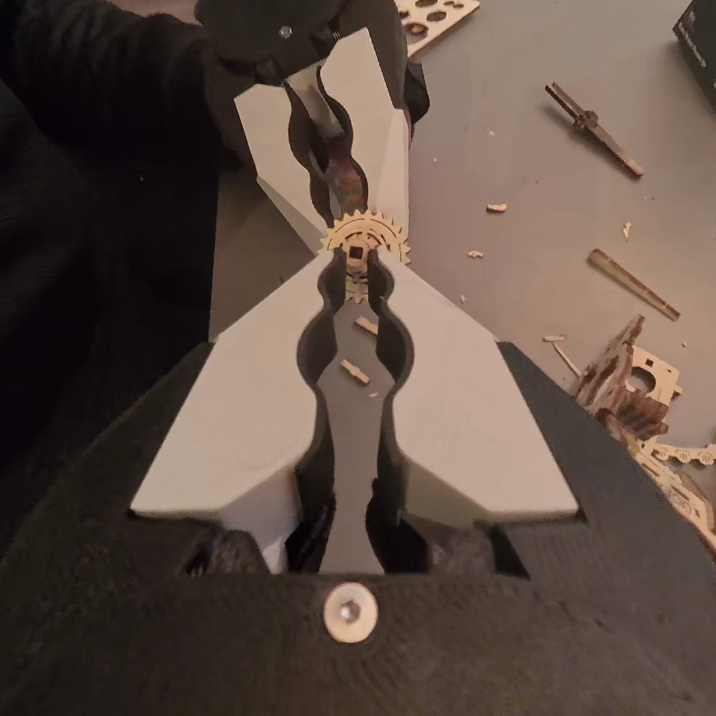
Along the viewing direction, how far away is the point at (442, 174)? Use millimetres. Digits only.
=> 289
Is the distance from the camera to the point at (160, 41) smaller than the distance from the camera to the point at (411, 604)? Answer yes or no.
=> no
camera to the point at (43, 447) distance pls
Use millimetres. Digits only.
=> 257
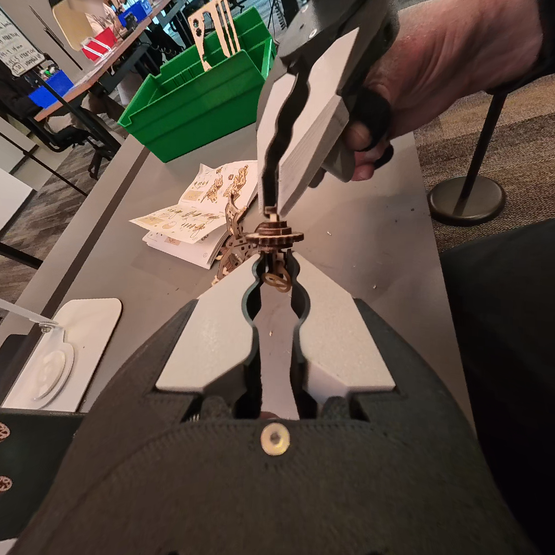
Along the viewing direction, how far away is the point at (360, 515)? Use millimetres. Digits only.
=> 40
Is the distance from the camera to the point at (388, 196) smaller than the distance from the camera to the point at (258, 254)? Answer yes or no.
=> no
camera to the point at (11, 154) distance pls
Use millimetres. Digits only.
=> 3733
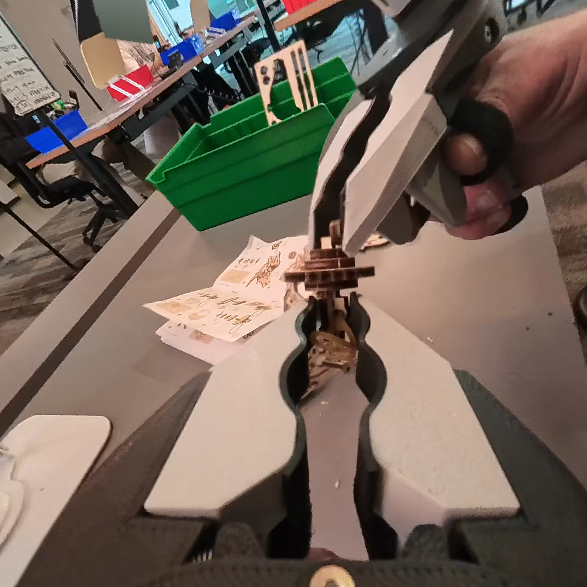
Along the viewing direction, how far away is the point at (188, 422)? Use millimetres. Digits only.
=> 80
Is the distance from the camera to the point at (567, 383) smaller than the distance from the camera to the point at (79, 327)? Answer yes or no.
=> yes
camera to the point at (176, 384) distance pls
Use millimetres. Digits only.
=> 366
